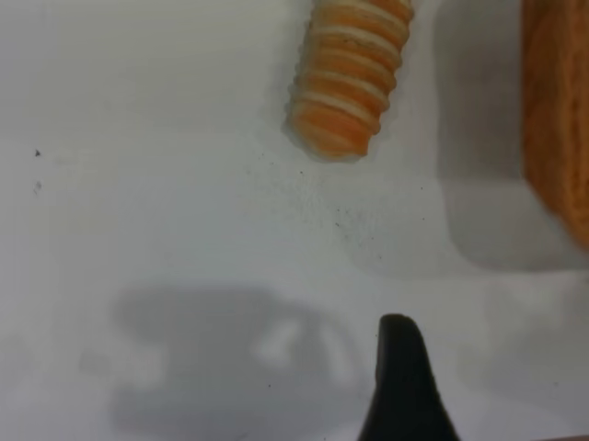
In the depth comparison of the bread at (350, 74) and the spot at pixel (576, 341), the closer one is the bread at (350, 74).
The range from the camera to the spot at pixel (200, 129) is 347mm.
The z-distance from the camera to the spot at pixel (37, 73) is 337mm.
The spot at pixel (149, 197) sits 334mm from the camera.
Along the camera's viewing axis, the spot at pixel (485, 179) is 370mm out.
The spot at pixel (501, 162) is at a depth of 373mm.
The distance from the bread at (350, 74) to the spot at pixel (501, 162) is 132mm.
